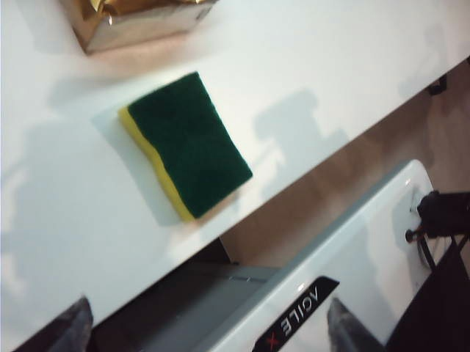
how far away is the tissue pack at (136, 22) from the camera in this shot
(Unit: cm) 23.7cm
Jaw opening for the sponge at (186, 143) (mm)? 69mm
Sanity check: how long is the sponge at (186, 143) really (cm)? 10.1cm
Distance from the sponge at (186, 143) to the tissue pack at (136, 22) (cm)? 9.3cm
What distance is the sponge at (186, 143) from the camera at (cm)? 26.7cm
